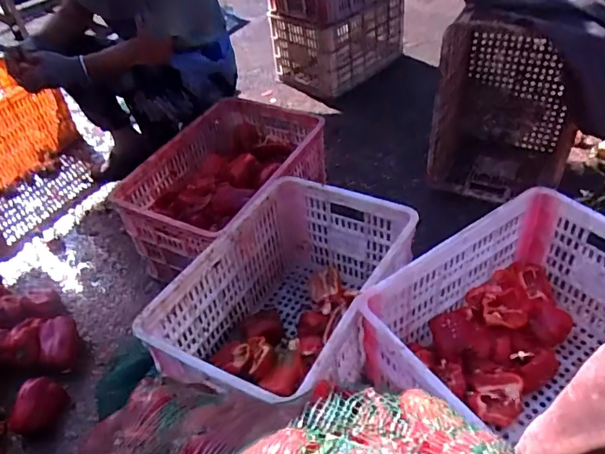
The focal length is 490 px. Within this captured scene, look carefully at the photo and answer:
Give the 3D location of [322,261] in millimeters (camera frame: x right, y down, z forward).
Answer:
(52, 91, 1272)

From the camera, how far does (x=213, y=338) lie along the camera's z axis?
1088mm

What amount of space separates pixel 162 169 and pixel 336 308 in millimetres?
591

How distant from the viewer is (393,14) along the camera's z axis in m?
2.025

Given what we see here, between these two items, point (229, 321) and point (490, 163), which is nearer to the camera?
point (229, 321)

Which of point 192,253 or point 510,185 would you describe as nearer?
point 192,253

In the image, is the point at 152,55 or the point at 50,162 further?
the point at 50,162

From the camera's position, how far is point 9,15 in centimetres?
231.8

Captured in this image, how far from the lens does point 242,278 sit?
1125 mm

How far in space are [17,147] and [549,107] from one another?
173.9cm

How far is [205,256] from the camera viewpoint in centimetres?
98.6

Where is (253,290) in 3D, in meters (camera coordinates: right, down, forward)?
(-0.120, 0.153, 1.180)

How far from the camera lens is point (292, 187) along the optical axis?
44.24 inches

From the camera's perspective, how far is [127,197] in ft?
3.921

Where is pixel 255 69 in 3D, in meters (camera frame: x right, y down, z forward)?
(-0.206, -0.692, 2.135)

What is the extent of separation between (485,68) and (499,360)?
91.9 centimetres

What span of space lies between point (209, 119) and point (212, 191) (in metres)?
0.265

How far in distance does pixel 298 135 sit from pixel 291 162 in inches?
8.46

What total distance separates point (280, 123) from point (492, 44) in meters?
0.658

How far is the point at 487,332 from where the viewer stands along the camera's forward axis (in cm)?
100.4

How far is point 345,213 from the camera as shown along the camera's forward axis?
112.1 centimetres

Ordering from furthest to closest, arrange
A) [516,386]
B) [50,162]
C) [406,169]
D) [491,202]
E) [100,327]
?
[50,162]
[406,169]
[491,202]
[100,327]
[516,386]

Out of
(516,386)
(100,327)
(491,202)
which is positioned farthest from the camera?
(491,202)
